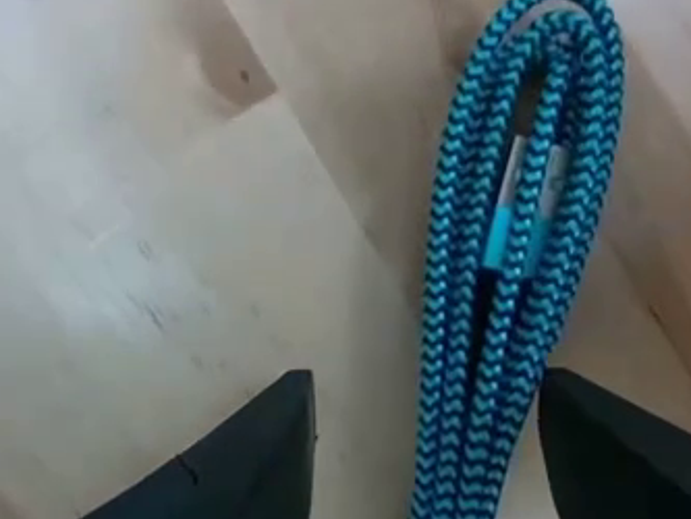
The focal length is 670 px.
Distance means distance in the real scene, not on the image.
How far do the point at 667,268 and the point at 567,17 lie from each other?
47mm

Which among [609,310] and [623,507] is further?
[609,310]

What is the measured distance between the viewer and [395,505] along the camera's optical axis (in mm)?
112

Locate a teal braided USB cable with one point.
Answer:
[517, 212]

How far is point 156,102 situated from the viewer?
0.364 feet

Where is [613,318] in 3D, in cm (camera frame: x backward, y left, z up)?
(-11.5, -4.7, -1.0)

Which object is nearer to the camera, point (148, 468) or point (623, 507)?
point (623, 507)

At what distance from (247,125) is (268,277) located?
2.5 centimetres

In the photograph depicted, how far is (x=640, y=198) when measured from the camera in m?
0.12

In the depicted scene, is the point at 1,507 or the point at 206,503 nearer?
the point at 206,503

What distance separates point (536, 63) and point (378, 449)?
67mm

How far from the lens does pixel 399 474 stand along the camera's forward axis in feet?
0.37

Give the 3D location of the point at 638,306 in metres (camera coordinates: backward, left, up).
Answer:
(-0.116, -0.051, -0.008)

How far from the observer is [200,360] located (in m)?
0.11

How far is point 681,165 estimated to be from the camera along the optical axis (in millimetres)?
117

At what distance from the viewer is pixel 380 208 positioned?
113 millimetres

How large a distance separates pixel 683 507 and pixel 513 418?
0.116ft

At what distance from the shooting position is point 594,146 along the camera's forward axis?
0.10 metres
